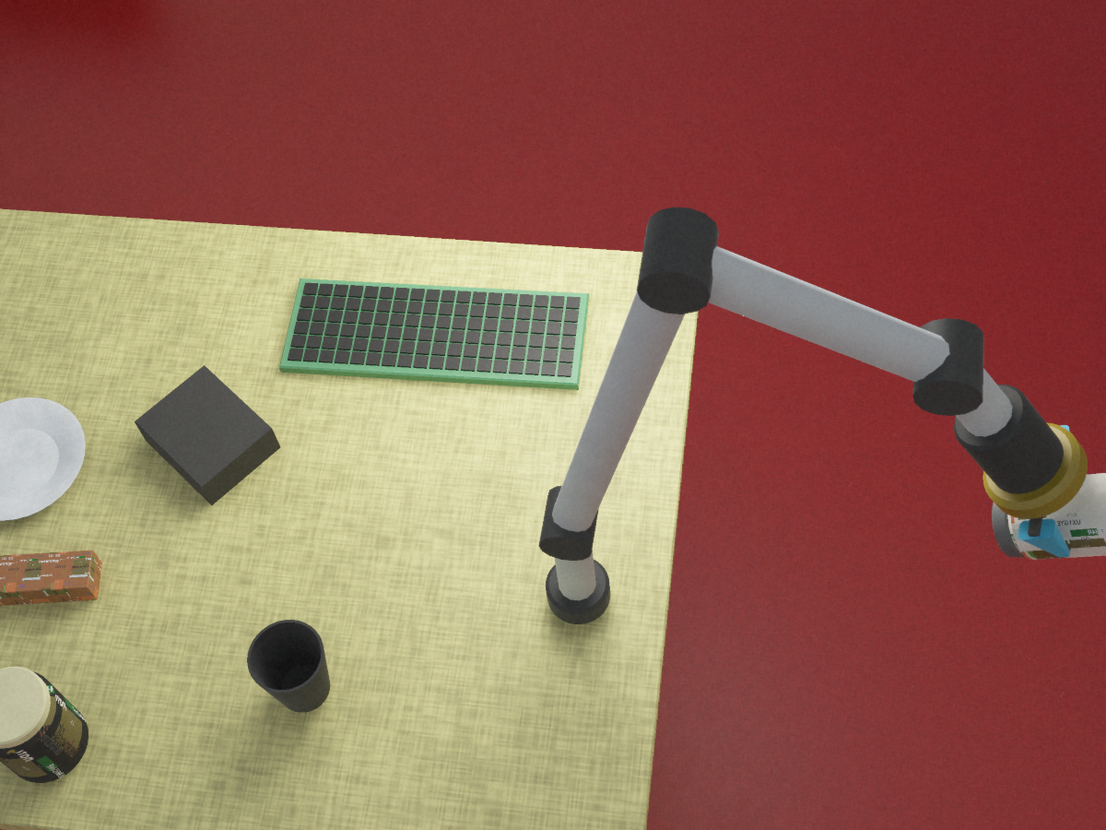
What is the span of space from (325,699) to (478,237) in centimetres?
144.5

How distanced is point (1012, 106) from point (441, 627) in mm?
1873

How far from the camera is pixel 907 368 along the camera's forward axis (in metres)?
1.150

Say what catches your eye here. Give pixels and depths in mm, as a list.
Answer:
- box (207, 434): 1726 mm
- keyboard (437, 333): 1810 mm

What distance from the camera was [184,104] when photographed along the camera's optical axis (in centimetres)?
311.9

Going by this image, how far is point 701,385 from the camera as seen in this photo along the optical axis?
106.35 inches

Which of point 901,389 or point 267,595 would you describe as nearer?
point 267,595

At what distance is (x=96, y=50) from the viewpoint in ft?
10.542

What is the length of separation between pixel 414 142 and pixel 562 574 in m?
1.655

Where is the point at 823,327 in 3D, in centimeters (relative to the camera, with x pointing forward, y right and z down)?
(111.5, 19.8, -6.4)

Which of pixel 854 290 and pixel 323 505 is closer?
pixel 323 505

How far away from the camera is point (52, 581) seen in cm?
165.9

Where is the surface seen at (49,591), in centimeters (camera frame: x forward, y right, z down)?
(165.8, -54.9, 19.2)

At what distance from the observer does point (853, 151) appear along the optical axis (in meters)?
2.943

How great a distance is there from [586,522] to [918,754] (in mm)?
1125

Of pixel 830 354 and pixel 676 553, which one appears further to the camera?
pixel 830 354

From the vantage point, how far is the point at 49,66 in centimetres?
319.8

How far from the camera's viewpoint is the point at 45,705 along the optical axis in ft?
4.904
